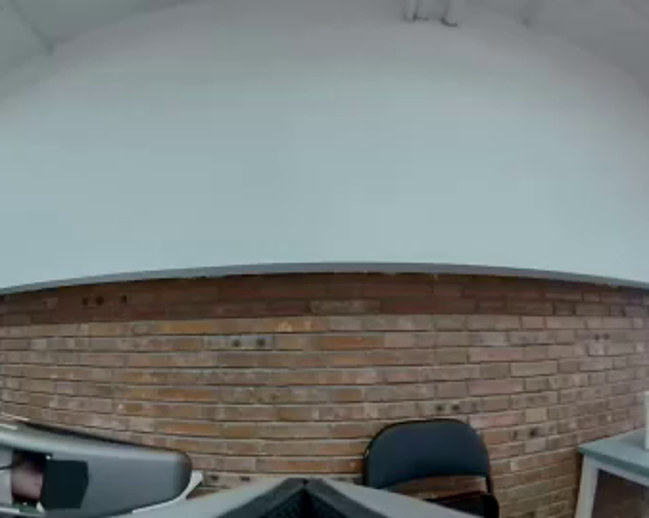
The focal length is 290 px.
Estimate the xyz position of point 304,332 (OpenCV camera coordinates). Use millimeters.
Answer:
(-65, 240, 920)

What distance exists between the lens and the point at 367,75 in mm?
1118

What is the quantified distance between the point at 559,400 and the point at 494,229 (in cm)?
71.3

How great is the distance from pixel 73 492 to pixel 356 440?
3.007 ft

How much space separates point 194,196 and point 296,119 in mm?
440

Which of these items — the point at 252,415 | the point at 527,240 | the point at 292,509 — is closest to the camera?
the point at 292,509

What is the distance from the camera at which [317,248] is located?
2.848ft

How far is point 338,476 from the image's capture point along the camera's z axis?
2.478ft

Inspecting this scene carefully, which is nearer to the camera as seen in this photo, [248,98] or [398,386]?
[398,386]

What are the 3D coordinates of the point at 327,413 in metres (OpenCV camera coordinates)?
(0.013, 0.489, 0.830)

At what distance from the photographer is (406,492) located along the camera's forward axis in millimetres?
740

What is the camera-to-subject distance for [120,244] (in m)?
0.852

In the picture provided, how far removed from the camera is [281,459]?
0.769 m

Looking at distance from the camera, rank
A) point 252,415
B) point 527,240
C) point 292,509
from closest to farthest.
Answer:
point 292,509, point 252,415, point 527,240

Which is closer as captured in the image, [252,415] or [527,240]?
[252,415]

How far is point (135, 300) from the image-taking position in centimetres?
93.5

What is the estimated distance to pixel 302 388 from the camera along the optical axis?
33.70 inches

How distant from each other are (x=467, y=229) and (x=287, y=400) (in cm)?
81.1

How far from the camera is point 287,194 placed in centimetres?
92.1

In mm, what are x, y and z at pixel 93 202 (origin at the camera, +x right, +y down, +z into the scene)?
(-823, -249, 896)

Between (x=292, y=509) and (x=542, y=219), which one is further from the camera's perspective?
(x=542, y=219)

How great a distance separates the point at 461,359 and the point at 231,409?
808 millimetres

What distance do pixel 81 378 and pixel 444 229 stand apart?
1407mm
